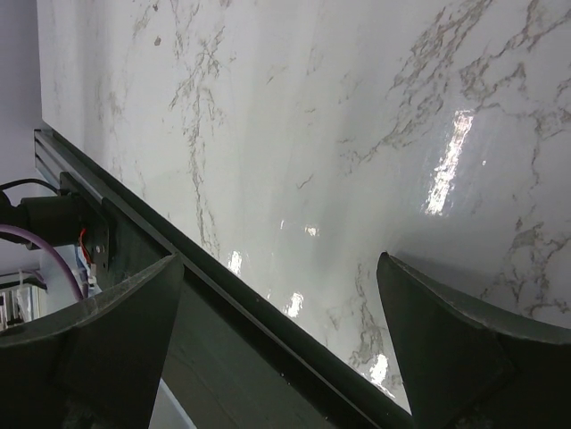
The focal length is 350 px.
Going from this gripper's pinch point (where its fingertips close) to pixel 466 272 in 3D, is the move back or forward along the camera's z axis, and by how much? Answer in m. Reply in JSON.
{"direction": "back", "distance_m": 0.020}

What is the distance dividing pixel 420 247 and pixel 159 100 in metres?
0.24

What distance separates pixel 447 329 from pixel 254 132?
15.3 cm

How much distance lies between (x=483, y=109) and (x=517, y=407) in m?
0.10

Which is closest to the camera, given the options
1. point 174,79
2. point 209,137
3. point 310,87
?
point 310,87

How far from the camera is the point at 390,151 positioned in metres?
0.15

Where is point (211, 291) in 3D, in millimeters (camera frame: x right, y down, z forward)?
(-55, 59, 269)

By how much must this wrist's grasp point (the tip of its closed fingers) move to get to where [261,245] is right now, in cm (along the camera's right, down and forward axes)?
(-1.1, -0.3, 6.3)

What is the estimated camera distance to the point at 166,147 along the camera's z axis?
0.935ft

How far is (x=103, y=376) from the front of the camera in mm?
84

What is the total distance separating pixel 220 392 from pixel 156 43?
27.7 centimetres

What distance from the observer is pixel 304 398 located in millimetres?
197

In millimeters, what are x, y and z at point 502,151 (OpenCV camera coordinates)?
(74, -22, 117)

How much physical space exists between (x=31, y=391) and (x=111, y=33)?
1.220 ft

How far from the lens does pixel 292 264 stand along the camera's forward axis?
0.20 metres

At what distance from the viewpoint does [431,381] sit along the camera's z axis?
98 millimetres

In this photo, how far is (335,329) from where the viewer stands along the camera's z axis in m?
0.18

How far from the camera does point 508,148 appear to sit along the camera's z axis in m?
0.12

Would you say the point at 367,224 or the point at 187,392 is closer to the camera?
the point at 367,224

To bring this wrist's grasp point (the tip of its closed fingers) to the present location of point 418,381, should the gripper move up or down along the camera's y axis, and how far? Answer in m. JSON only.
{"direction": "down", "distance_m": 0.030}

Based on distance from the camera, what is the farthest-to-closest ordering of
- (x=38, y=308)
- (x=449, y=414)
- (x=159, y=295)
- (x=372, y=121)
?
1. (x=38, y=308)
2. (x=372, y=121)
3. (x=159, y=295)
4. (x=449, y=414)

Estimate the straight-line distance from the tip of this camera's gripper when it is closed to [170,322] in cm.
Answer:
4.9

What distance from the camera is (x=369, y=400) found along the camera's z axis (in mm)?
178

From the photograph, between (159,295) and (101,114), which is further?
(101,114)

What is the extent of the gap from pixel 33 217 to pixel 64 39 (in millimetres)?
241

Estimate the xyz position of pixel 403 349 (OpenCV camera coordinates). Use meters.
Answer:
(0.041, 0.046, 0.119)

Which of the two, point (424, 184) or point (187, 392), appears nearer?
point (424, 184)
